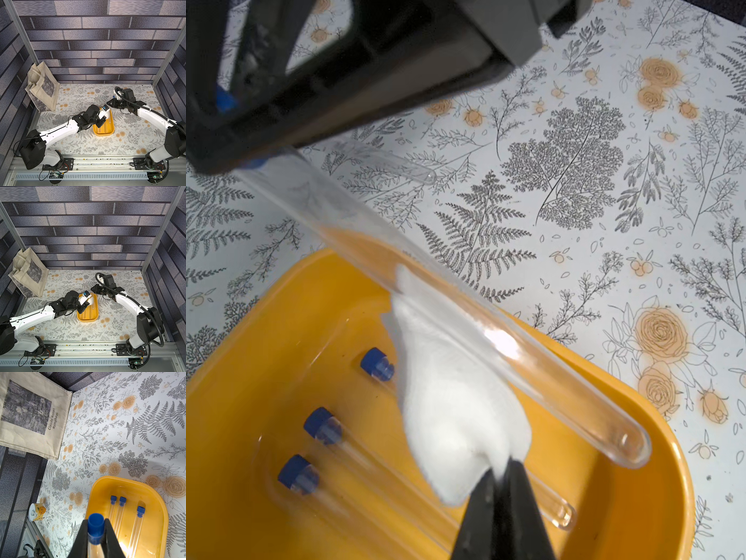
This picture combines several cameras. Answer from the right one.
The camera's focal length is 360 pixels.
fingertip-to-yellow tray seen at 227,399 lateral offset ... Left 145 mm
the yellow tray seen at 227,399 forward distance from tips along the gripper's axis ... 83 mm
